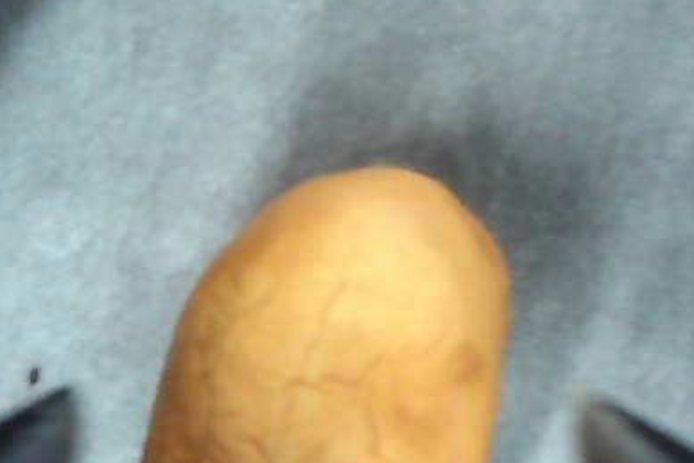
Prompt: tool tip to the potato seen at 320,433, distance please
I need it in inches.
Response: 0.9 in.

